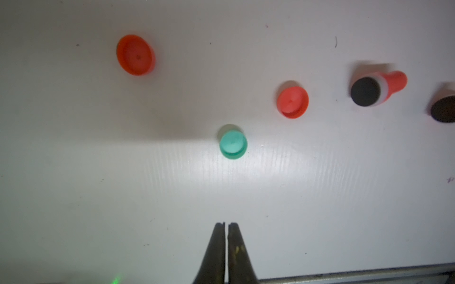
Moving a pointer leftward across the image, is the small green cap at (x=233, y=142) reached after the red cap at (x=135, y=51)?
No.
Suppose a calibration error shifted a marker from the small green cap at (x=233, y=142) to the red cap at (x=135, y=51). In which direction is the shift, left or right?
Left.
